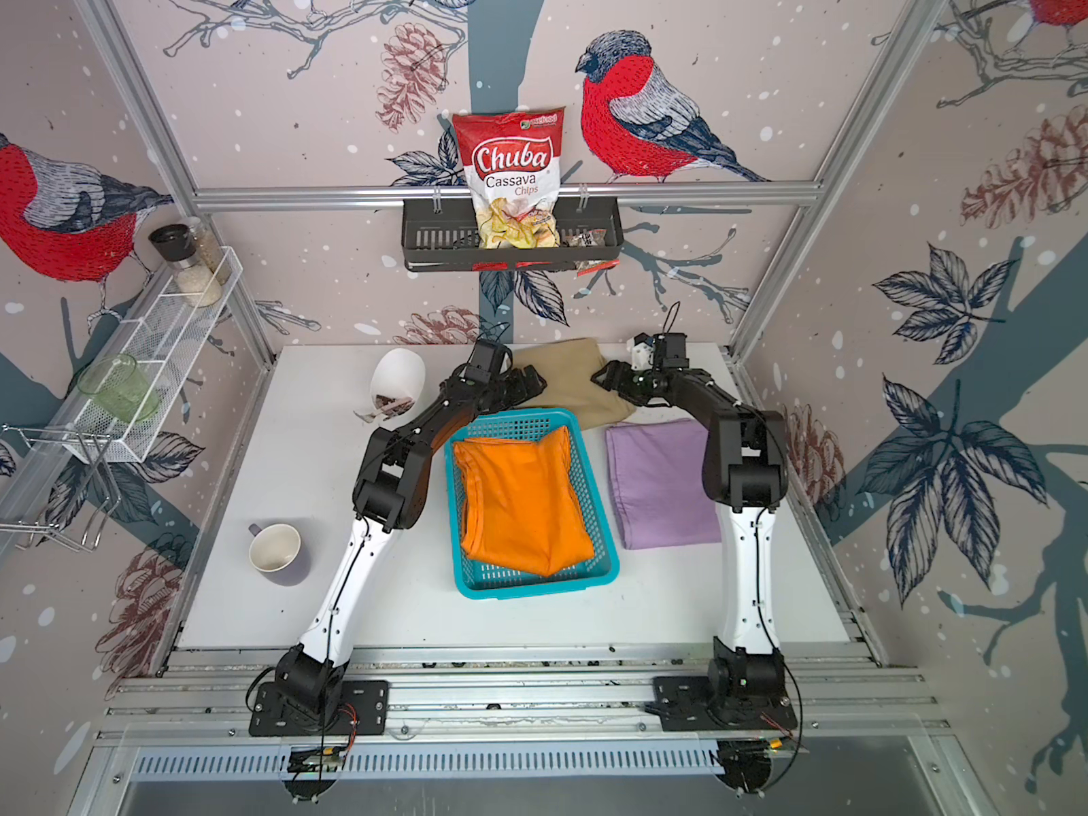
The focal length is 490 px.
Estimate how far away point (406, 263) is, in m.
0.921
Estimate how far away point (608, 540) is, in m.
0.814
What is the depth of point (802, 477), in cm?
104.4
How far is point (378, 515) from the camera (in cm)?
70.6
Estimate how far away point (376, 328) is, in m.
1.236
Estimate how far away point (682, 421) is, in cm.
107.7
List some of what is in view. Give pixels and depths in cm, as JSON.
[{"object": "clear spice jar", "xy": [211, 250], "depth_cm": 87.1}, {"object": "red cassava chips bag", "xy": [515, 197], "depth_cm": 85.4}, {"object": "black lid spice jar", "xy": [198, 287], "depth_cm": 84.4}, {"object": "small red snack packet", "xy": [608, 264], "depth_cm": 91.8}]
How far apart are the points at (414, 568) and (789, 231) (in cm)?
100.7
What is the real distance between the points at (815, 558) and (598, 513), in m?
0.437
